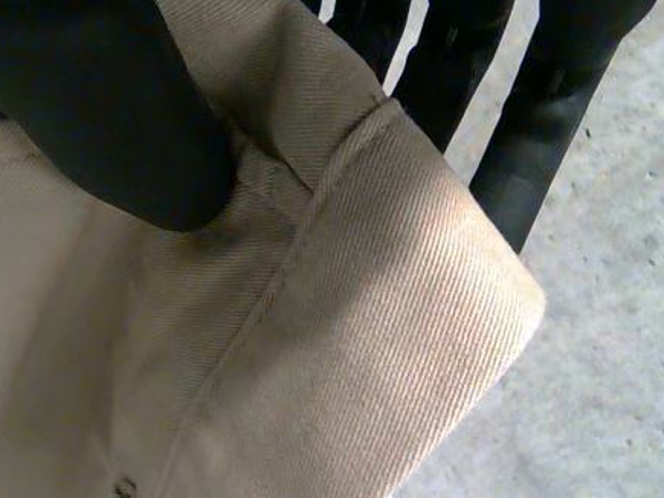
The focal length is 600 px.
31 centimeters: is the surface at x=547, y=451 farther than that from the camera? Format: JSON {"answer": true}
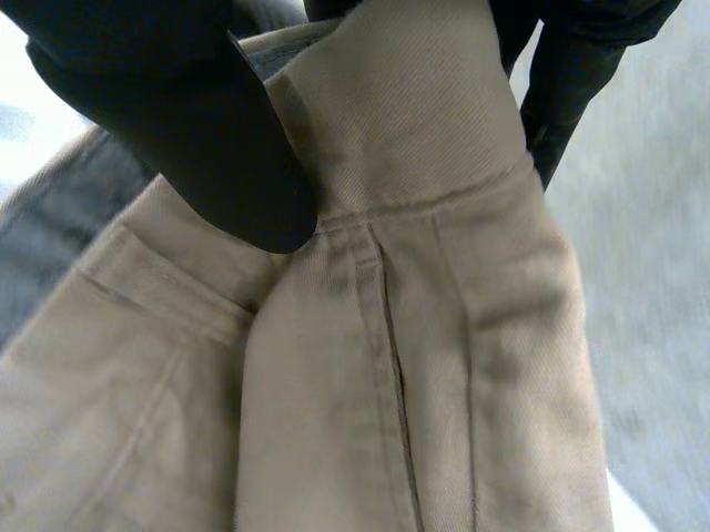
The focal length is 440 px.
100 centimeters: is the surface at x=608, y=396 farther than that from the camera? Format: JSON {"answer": false}
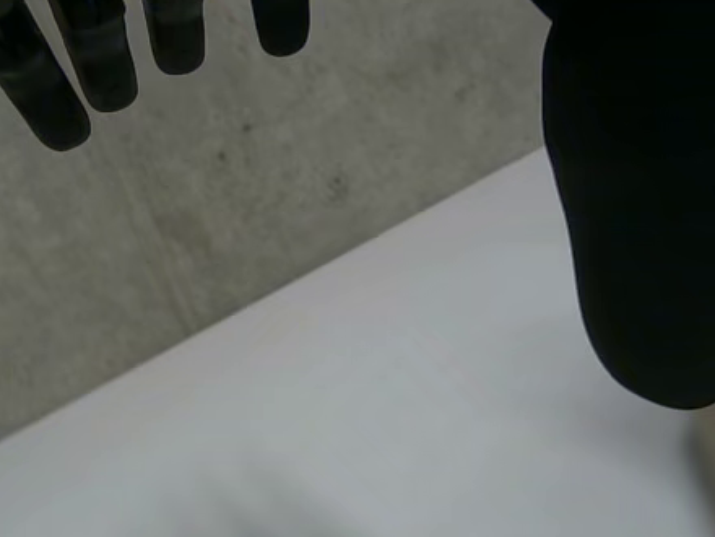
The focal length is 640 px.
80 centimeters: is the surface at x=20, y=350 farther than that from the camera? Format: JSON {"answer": false}
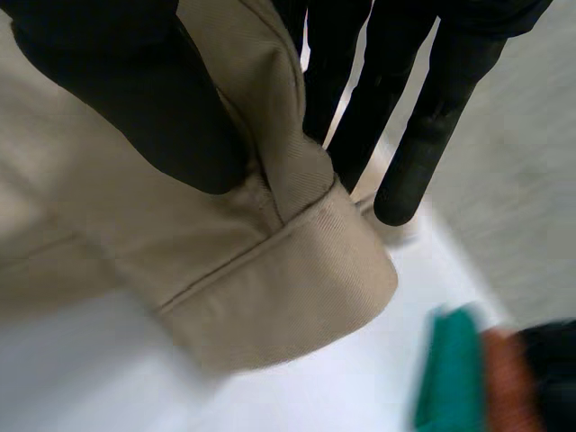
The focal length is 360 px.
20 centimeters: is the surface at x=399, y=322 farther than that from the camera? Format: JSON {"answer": true}
